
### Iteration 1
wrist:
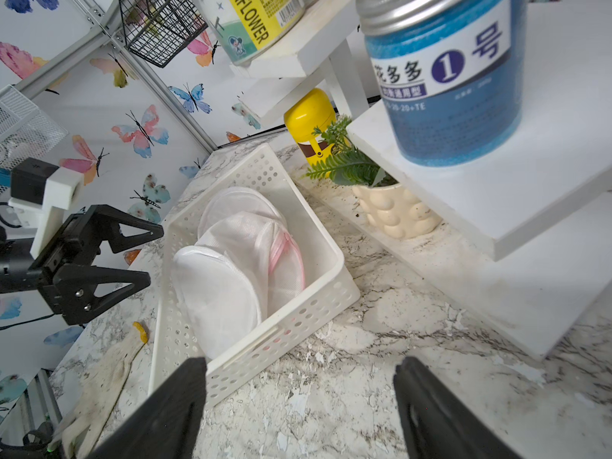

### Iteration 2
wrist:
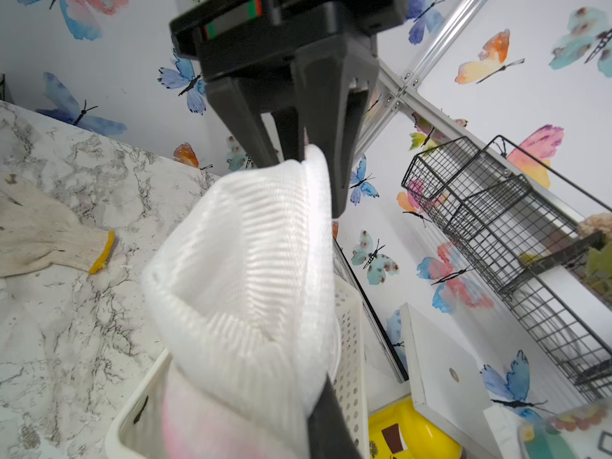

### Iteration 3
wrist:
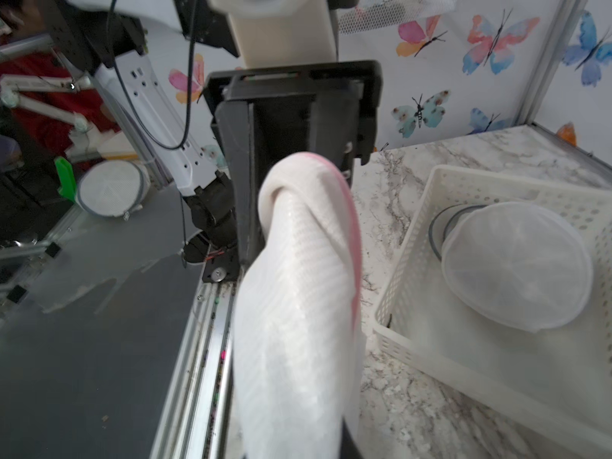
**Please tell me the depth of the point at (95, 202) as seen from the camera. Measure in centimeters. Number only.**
65.9

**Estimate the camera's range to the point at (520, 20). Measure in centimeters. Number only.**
59.2

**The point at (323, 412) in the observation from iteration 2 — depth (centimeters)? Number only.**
6.5

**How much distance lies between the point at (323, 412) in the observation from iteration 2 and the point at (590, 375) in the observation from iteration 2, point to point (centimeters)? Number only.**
37.5

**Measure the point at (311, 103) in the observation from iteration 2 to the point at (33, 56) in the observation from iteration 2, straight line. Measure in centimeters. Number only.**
61.8

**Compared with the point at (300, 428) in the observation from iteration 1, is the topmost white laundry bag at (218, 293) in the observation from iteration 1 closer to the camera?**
no

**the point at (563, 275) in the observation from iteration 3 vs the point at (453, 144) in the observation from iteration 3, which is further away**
point at (453, 144) in the observation from iteration 3

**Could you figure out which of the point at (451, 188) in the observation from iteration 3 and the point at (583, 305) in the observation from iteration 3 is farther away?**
point at (451, 188) in the observation from iteration 3

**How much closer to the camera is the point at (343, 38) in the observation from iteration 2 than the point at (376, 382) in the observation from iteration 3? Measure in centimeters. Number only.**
26.0

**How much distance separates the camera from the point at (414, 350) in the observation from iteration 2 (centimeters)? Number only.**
34.1

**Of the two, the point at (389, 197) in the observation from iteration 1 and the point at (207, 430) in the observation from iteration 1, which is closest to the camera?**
point at (389, 197) in the observation from iteration 1

